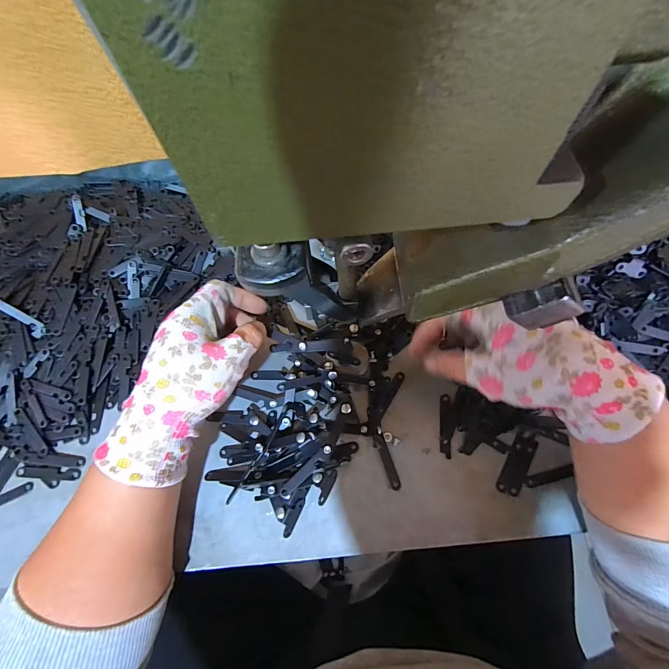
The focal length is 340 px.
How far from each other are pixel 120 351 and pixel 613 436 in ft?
1.268

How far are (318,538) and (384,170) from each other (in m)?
0.274

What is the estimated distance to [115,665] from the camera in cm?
20.3

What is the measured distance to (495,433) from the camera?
11.22 inches

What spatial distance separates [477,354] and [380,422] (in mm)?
109

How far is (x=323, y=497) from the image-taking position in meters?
0.266

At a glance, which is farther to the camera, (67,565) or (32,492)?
(32,492)

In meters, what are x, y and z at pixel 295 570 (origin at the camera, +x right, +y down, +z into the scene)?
(-0.059, 0.358, 0.508)

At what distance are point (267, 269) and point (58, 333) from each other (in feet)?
1.019

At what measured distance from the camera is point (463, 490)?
27.4 cm

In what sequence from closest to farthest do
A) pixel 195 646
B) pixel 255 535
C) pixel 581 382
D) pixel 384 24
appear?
pixel 384 24 < pixel 581 382 < pixel 255 535 < pixel 195 646

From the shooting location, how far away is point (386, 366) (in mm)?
312

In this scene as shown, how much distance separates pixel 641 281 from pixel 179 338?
40.0 centimetres

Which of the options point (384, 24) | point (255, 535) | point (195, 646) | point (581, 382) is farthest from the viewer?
point (195, 646)

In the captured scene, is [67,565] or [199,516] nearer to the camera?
[67,565]

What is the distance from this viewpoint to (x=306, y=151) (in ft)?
0.218

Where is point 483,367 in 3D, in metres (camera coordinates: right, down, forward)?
(0.098, 0.022, 0.222)

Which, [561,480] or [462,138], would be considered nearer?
[462,138]

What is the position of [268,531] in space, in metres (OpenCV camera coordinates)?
(-0.051, 0.154, 0.262)

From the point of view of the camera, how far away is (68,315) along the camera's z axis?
1.056 ft

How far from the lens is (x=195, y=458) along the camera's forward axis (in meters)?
0.285

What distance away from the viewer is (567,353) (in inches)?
7.77

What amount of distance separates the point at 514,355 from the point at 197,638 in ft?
1.519
